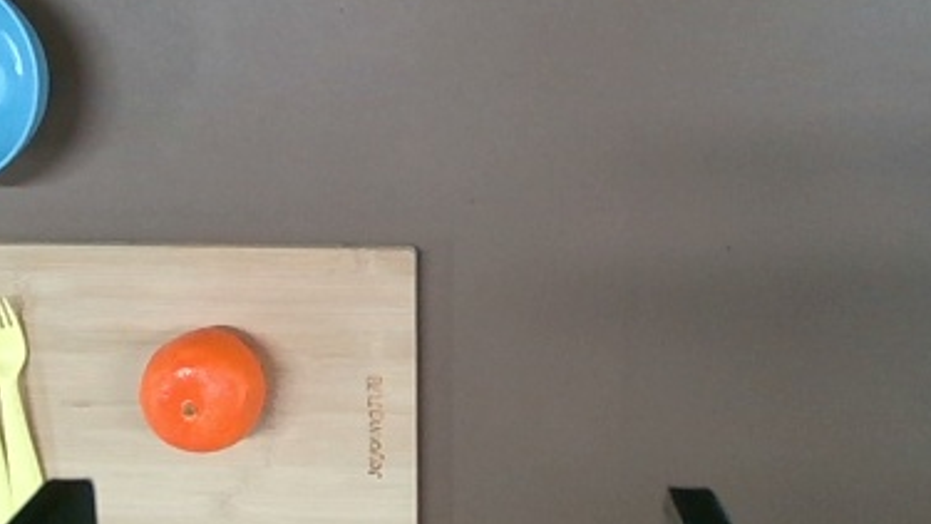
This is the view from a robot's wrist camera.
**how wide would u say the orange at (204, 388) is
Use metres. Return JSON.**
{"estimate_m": 0.074}

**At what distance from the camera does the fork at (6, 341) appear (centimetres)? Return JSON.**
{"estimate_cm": 63.2}

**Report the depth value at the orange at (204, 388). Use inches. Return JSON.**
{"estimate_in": 22.6}

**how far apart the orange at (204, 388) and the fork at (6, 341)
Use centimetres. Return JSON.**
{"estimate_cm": 15.9}

